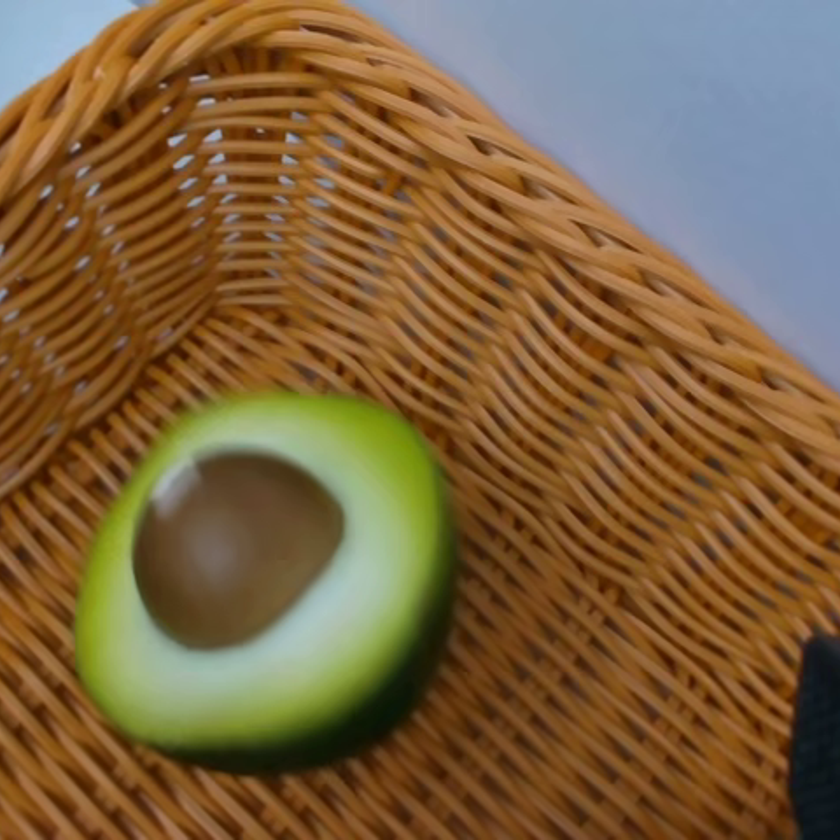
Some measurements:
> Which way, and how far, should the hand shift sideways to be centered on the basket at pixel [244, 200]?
Left: 1.0 in
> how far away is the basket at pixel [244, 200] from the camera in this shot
8.2 in
